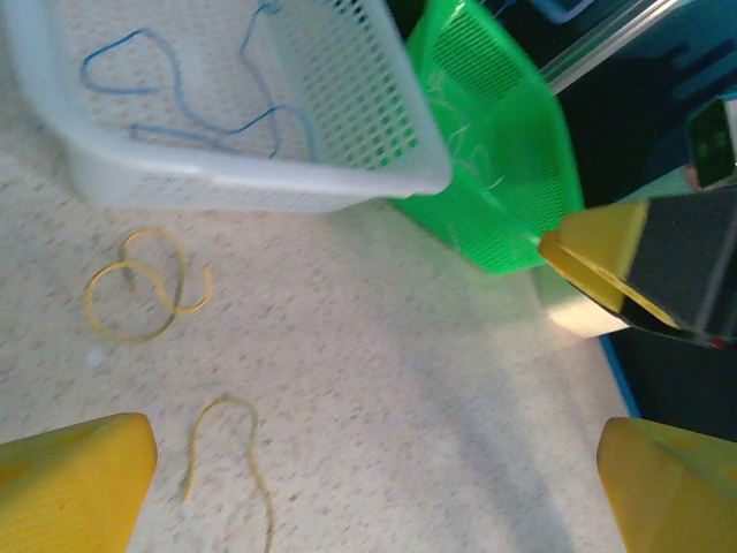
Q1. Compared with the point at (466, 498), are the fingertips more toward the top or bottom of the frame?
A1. Top.

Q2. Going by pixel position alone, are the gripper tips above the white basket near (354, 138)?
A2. No.

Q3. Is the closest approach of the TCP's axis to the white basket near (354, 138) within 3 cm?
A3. Yes.

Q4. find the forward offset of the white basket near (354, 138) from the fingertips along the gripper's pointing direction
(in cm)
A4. 32.1 cm.

